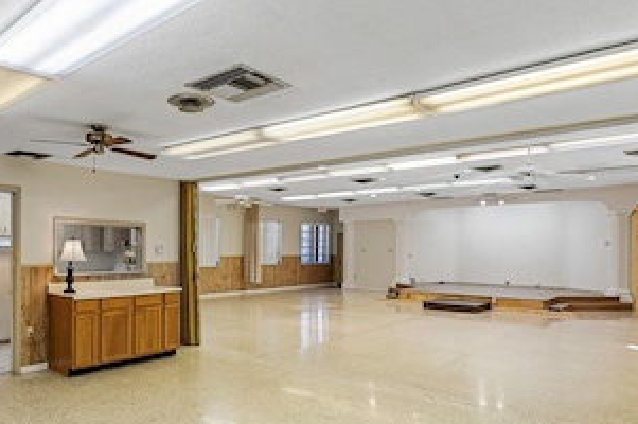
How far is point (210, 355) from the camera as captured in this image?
238 inches

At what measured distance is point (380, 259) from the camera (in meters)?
14.3

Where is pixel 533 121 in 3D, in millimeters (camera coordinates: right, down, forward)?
(1625, -696, 4522)

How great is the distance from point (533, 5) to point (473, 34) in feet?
1.06

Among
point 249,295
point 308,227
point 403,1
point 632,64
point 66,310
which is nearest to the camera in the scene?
point 403,1

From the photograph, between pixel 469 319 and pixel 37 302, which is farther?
pixel 469 319

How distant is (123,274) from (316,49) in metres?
4.69

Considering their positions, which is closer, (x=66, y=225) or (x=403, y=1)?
(x=403, y=1)

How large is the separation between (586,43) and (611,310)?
980 centimetres

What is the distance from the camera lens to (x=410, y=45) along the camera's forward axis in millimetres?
2736

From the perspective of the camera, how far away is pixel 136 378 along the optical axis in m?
4.82

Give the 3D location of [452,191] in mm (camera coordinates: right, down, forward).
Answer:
(2503, -345, 10935)

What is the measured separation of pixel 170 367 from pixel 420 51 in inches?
167

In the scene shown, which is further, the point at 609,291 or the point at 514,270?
the point at 514,270

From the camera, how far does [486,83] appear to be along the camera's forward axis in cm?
332

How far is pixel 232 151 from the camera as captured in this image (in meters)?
5.09

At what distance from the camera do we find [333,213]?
1547cm

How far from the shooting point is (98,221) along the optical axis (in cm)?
582

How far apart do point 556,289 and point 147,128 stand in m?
11.9

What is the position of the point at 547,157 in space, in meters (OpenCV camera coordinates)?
(2.56, -0.59, 6.64)

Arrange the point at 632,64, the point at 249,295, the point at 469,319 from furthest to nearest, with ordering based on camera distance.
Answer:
the point at 249,295, the point at 469,319, the point at 632,64

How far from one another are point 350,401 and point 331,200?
808 cm

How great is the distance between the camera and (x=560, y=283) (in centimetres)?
1355
